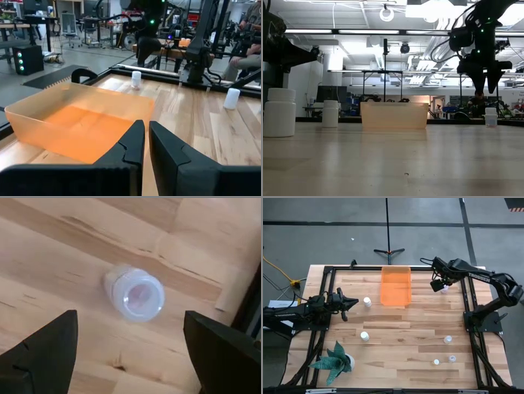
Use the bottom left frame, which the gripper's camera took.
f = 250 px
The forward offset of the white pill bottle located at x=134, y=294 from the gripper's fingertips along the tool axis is 2.1 in.
